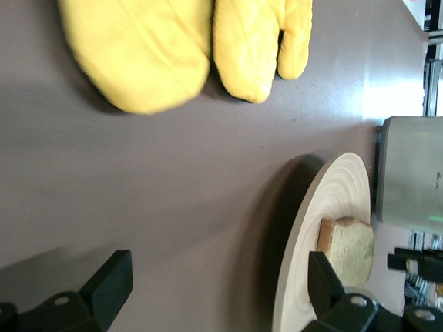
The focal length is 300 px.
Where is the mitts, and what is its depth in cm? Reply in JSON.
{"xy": [183, 29], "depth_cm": 17.5}
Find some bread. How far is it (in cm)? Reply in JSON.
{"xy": [350, 246], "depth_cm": 39.0}
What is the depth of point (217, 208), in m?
0.241
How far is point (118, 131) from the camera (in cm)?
16.7
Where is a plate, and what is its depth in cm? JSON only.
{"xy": [328, 214], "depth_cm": 37.1}
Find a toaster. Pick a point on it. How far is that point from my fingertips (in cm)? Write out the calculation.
Where the fingertips would meet: pixel (220, 268), depth ≈ 16.4 cm
Toaster: pixel (429, 176), depth ≈ 57.0 cm
Ahead = object depth - fingertip depth = 57.0 - 16.4 = 40.6 cm
Right of the fingertips ≈ 37.7 cm
Down from the fingertips ≈ -2.3 cm
Total distance = √(ahead² + right² + down²) = √(40.6² + 37.7² + (-2.3)²) = 55.5 cm
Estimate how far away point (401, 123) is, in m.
0.602
